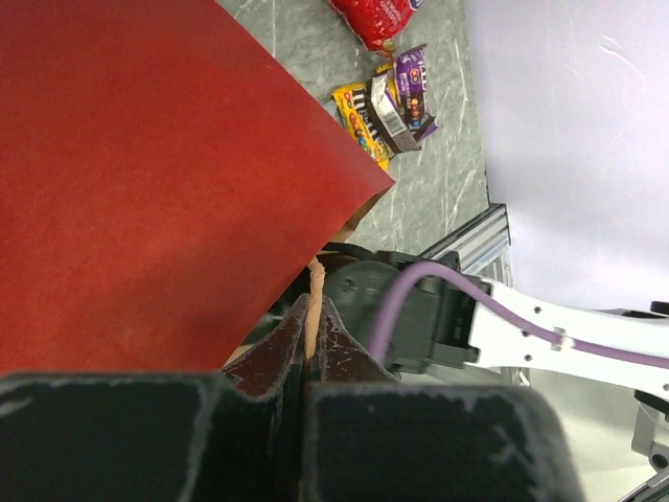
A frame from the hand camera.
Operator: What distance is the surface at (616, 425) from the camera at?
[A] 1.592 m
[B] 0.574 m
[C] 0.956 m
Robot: C
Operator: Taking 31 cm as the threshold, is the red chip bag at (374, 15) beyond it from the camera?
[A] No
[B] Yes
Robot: B
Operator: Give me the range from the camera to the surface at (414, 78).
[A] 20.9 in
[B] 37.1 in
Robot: A
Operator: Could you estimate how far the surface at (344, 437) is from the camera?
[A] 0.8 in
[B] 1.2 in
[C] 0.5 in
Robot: B
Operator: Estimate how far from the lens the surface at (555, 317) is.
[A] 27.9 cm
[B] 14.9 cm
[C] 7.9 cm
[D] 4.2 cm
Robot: A
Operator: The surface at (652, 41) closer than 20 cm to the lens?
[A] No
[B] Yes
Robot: A
